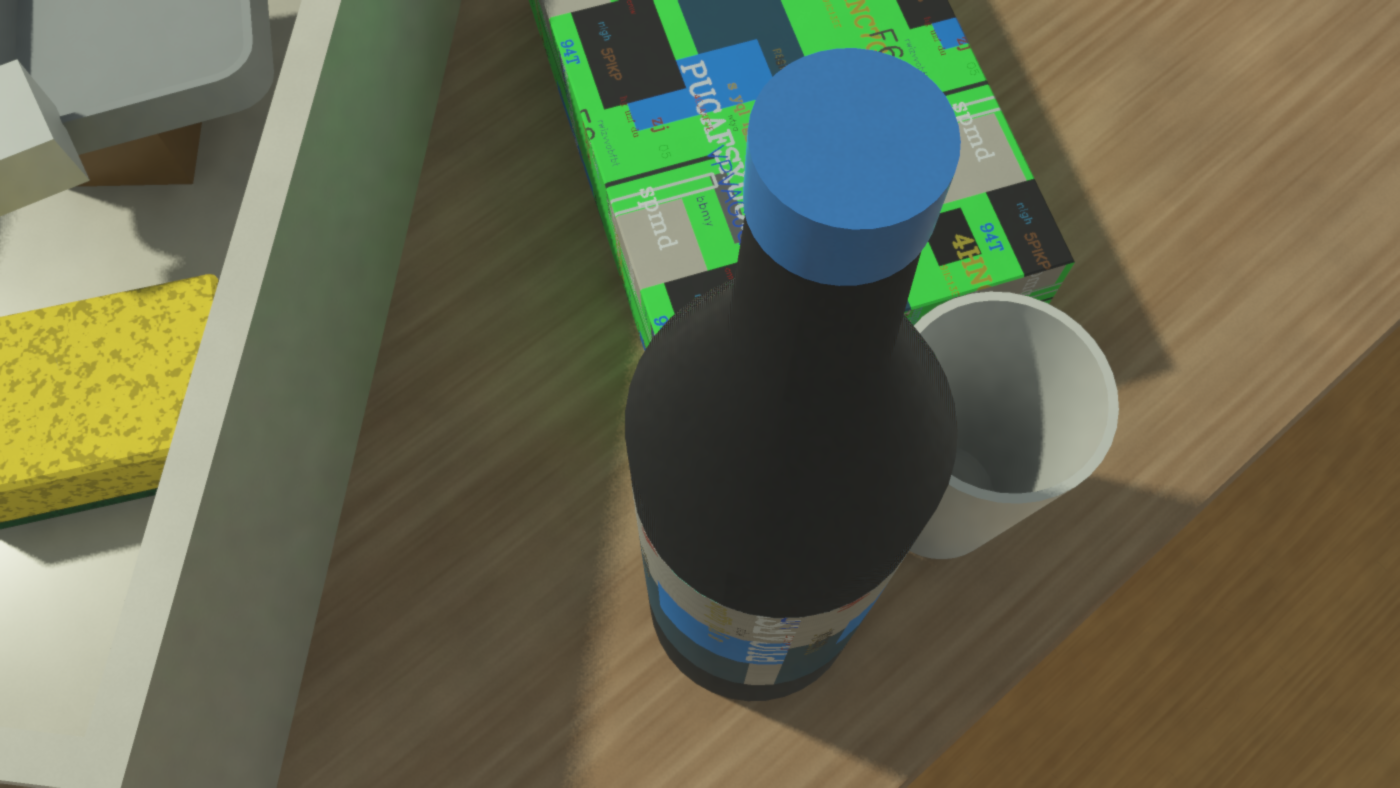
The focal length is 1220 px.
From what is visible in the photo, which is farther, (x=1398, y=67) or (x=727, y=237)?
(x=1398, y=67)

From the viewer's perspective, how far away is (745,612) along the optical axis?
0.298 meters

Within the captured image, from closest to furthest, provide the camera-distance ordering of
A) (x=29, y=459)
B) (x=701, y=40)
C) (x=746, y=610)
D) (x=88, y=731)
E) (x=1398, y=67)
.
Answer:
(x=746, y=610), (x=88, y=731), (x=29, y=459), (x=701, y=40), (x=1398, y=67)

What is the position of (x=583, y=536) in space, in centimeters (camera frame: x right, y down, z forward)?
(-4.4, 5.4, 46.0)

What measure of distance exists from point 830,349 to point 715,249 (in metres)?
0.240

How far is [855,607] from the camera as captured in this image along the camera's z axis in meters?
0.312

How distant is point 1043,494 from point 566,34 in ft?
0.839

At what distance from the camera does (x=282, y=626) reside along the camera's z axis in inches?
16.29

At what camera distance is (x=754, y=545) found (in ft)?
0.843

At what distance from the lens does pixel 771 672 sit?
1.237 ft

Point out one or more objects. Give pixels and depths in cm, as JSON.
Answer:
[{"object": "bottle", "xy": [800, 386], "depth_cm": 21.9}]

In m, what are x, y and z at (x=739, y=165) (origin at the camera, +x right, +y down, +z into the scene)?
(0.015, -0.085, 0.452)

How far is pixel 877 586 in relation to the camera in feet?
0.989

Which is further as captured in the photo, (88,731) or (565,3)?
(565,3)

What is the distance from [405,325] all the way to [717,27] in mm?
171

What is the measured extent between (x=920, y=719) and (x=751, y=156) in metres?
0.313

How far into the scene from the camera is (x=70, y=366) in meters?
0.440

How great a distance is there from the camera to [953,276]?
43.6 centimetres
